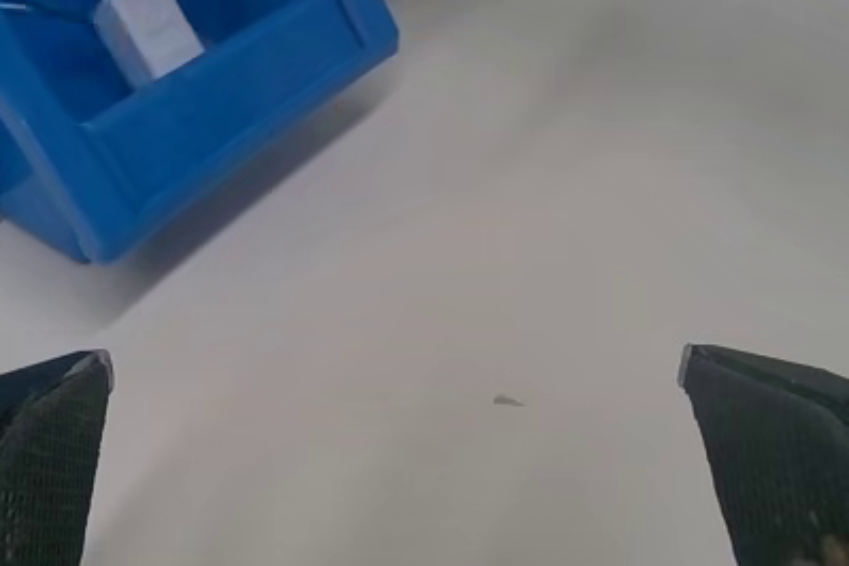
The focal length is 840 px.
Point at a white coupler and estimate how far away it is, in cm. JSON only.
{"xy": [147, 22], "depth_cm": 24.2}
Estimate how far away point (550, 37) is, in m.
0.298
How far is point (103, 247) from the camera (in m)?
0.178
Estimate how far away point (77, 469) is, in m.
0.091
